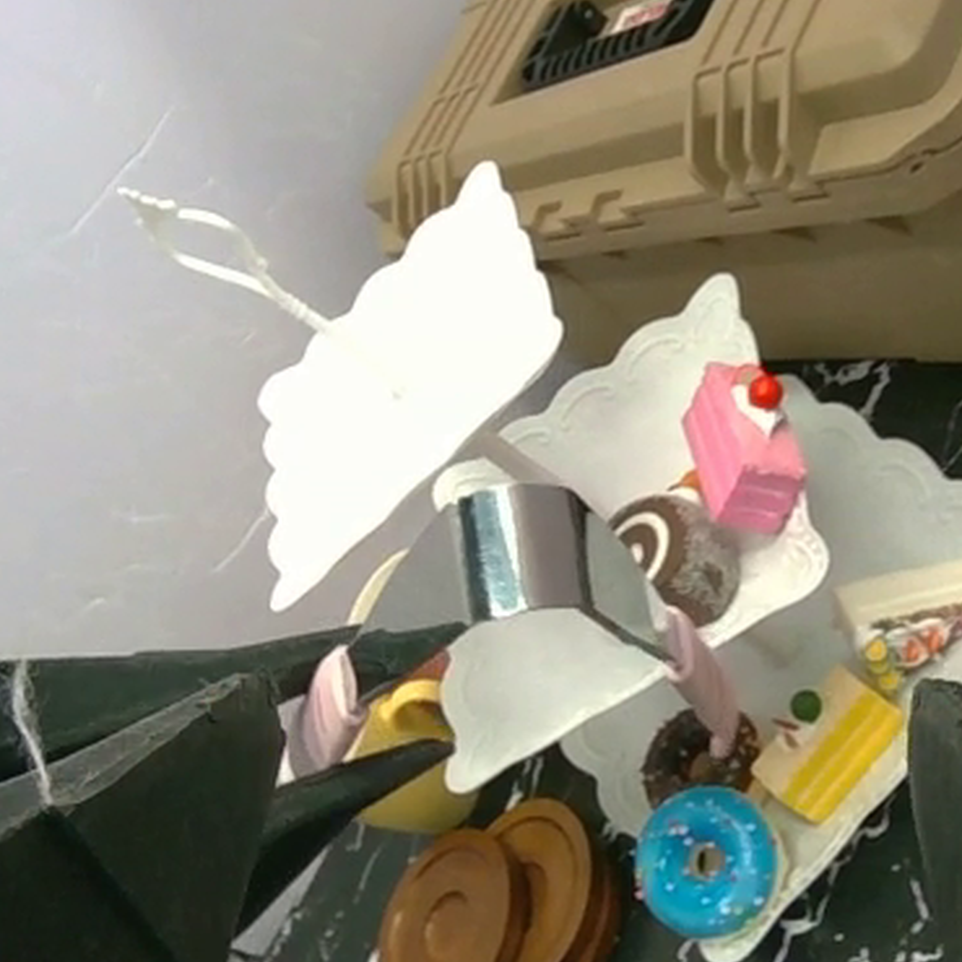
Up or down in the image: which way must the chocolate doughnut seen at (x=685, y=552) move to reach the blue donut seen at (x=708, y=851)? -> Down
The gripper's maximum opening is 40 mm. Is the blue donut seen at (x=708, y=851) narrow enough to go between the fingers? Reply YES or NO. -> NO
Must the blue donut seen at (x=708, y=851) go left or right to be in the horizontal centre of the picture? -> Left
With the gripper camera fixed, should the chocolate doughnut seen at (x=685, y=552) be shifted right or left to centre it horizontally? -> Left
